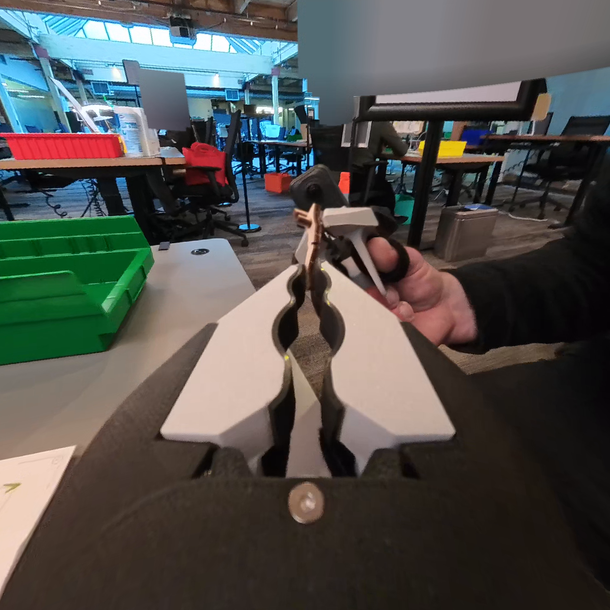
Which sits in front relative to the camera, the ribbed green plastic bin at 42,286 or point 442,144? the ribbed green plastic bin at 42,286
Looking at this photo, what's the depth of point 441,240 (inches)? 94 in
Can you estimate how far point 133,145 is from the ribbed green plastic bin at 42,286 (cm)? 152 cm
